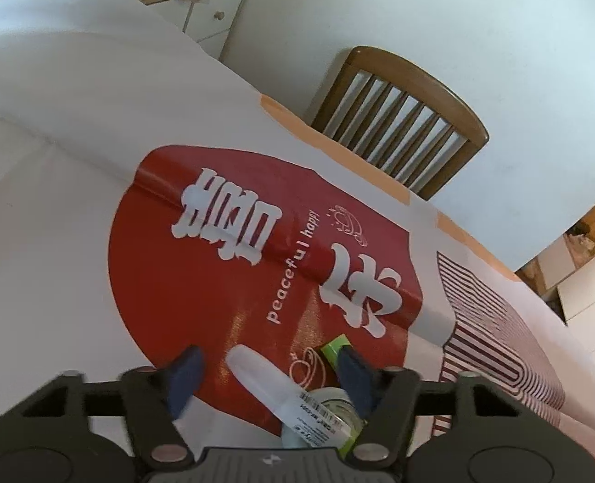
Verify: pixel [340, 413] has smaller depth from the camera than pixel [5, 79].
A. Yes B. No
Answer:
A
depth from camera for pixel [98, 27]
A. 61cm B. 30cm C. 15cm
Answer:
B
which is nearer, pixel [9, 178] or pixel [553, 272]
A. pixel [553, 272] B. pixel [9, 178]
Answer:
B
Looking at this photo, what's the depth of pixel [519, 312]?
A. 9cm B. 5cm C. 35cm D. 18cm
Answer:
C
Next, the distance between pixel [98, 27] and pixel [340, 413].
A. 16cm B. 46cm C. 27cm
Answer:
B
